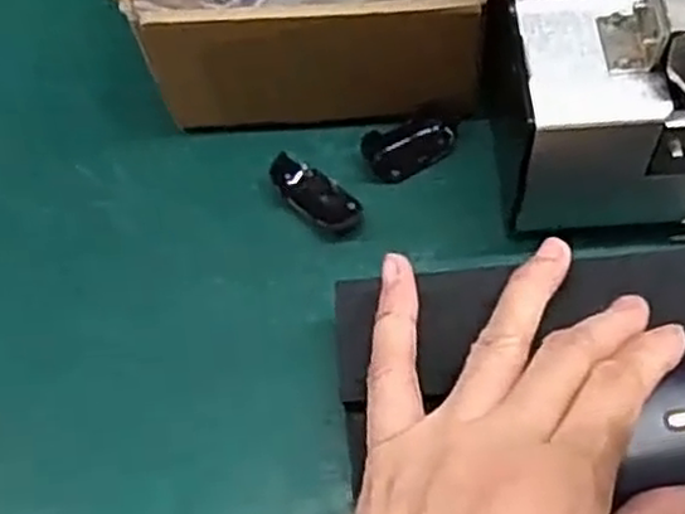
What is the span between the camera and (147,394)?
0.359 metres

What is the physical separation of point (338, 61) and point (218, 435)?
0.521ft

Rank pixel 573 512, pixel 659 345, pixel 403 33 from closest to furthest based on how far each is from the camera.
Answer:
1. pixel 573 512
2. pixel 659 345
3. pixel 403 33

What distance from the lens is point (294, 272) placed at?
37.6 centimetres

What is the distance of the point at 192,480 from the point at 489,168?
0.569ft

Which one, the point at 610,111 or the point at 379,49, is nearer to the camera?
the point at 610,111

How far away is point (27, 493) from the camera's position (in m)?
0.344

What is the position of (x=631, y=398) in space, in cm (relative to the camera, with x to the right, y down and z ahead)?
(8.7, 4.2, 26.1)

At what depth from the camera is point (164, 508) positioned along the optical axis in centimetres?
33.5

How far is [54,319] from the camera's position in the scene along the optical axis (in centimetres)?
38.0

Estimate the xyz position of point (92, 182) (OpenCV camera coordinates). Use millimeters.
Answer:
(-110, -34, 413)

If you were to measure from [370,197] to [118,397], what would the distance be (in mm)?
129

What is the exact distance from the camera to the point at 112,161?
1.369 ft

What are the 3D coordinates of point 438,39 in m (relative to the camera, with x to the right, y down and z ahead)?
(0.040, -0.091, 0.367)

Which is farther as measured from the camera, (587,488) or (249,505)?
(249,505)

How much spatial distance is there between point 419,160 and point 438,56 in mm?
45

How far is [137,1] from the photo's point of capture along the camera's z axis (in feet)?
1.157

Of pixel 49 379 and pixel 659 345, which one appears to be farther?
pixel 49 379

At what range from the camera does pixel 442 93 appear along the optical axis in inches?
15.15

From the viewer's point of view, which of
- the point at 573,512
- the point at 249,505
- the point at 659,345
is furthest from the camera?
the point at 249,505

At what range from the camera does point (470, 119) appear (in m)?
0.391

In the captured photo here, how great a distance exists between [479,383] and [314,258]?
12.4cm
